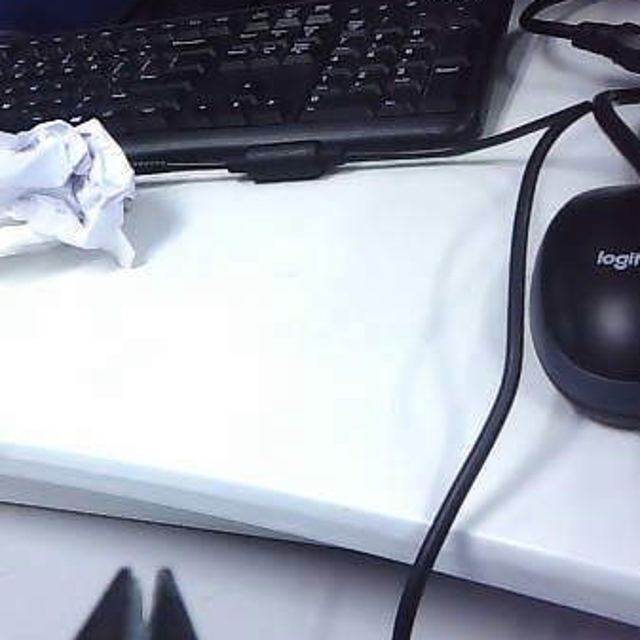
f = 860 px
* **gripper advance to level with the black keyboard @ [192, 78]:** 38 cm
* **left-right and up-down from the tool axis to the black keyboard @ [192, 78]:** left: 2 cm / down: 9 cm
